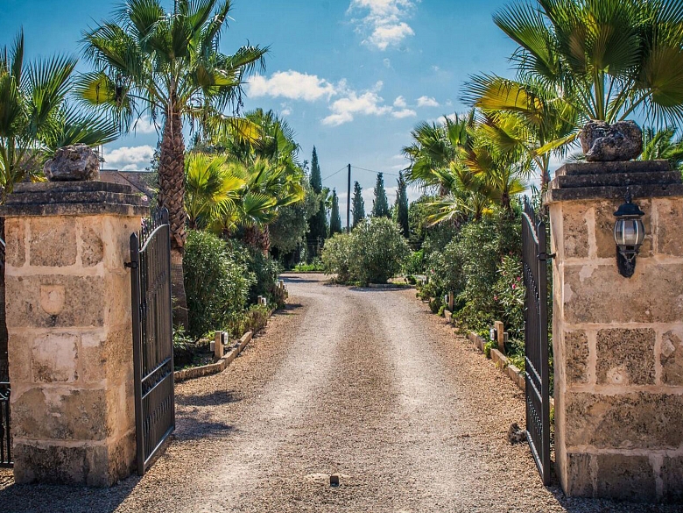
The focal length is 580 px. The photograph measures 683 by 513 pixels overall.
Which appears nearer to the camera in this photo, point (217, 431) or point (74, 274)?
point (74, 274)

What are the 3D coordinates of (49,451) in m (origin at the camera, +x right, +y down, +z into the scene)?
(-2.17, 1.45, 4.25)

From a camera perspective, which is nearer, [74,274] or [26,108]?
[74,274]

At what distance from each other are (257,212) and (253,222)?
39 centimetres

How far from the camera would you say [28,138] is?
21.9 feet

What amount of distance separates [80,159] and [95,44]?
5.34 metres

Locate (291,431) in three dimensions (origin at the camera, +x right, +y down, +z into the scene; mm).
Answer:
(-517, 1784, 5886)

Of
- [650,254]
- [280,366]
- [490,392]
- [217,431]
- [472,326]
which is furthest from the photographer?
[472,326]

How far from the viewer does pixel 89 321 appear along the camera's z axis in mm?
4131

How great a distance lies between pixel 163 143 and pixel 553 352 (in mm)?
7711

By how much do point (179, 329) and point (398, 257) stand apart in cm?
1593

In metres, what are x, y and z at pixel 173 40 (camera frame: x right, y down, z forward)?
(-2.57, -3.30, 8.77)

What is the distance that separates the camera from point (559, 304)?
4.10 m

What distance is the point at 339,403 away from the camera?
6962mm

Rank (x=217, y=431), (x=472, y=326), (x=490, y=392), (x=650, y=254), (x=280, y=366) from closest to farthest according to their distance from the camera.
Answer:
1. (x=650, y=254)
2. (x=217, y=431)
3. (x=490, y=392)
4. (x=280, y=366)
5. (x=472, y=326)

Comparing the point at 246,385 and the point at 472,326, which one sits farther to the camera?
the point at 472,326

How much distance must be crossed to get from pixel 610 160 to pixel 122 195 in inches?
139

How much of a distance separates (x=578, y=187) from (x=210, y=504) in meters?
3.37

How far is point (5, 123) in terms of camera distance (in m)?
6.31

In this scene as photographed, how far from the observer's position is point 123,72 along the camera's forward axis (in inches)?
347

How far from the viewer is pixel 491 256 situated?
36.8 ft

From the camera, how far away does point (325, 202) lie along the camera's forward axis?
4358 centimetres

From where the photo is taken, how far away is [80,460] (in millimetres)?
4196
